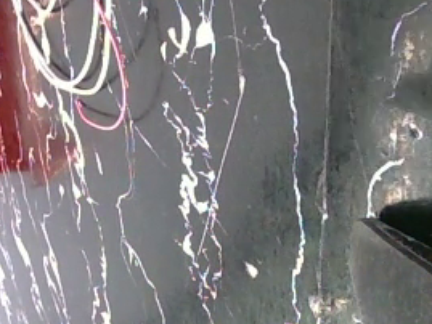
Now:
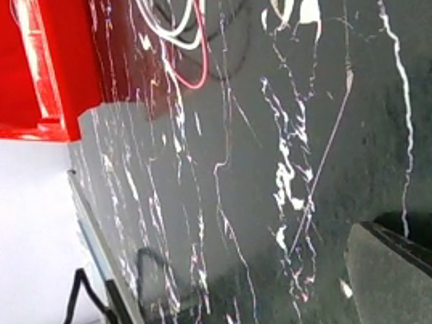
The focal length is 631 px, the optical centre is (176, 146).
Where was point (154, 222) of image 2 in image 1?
[50, 281]
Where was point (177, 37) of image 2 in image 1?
[76, 86]
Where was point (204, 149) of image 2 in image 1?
[106, 187]
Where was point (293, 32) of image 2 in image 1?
[190, 57]
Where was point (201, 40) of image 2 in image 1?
[104, 82]
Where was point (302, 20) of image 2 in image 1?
[198, 44]
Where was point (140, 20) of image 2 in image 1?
[36, 78]
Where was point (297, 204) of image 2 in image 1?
[202, 207]
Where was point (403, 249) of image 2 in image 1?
on the gripper
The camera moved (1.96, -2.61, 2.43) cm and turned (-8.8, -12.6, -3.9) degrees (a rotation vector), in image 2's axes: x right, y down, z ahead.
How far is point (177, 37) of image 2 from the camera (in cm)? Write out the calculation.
Match in image 1: (76, 86)
Lens distortion: small
Corrected for the turn = (76, 86) rotated by (8.8, 12.6, 3.9) degrees = (223, -15)
Shift in y = -15 - 37 = -52 px
Pixels from centre = -15 - 146 = -161 px
Depth = (focal length * move down - pixels from centre * move ahead) / shift = (631 * (-2.61) - (-161) * 2.43) / (-52) = (-1646.91 - (-391.23)) / (-52) = -1255.68 / (-52) = 24.1 cm
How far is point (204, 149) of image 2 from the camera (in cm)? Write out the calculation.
Match in image 1: (106, 187)
Lens distortion: small
Corrected for the turn = (106, 187) rotated by (8.8, 12.6, 3.9) degrees = (246, 89)
Shift in y = 89 - 149 = -60 px
Pixels from centre = 89 - 146 = -57 px
Depth = (focal length * move down - pixels from centre * move ahead) / shift = (631 * (-2.61) - (-57) * 2.43) / (-60) = (-1646.91 - (-138.51)) / (-60) = -1508.4 / (-60) = 25.1 cm
